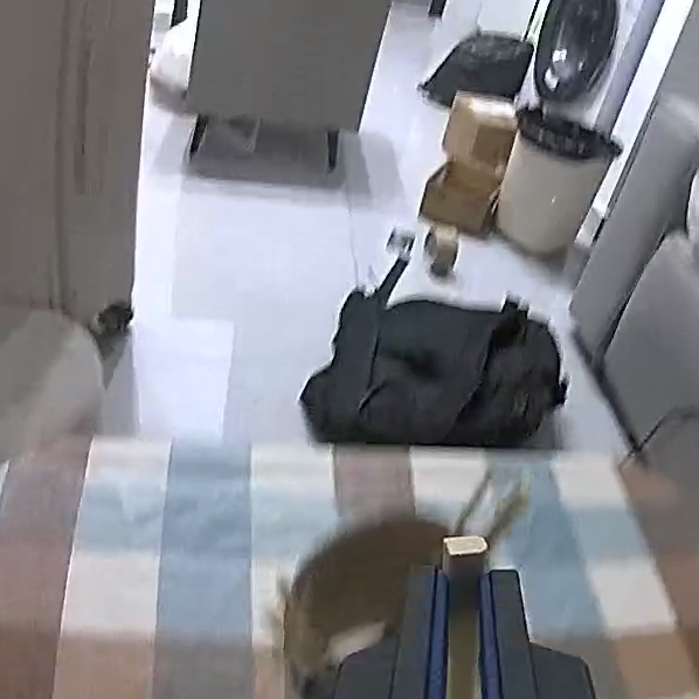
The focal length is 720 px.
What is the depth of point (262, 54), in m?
1.437
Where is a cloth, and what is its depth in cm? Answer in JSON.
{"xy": [124, 571], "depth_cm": 43.5}
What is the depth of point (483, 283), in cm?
147.3
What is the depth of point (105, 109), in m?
0.776
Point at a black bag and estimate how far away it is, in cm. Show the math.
Location: (416, 371)
Edges: (334, 338), (543, 421)
Apparent size = √((543 - 334)² + (421 - 338)²) = 225 px
Physical size ≈ 34.9 cm
Distance = focal length · physical size / apparent size = 720 · 34.9 / 225 = 111.7 cm
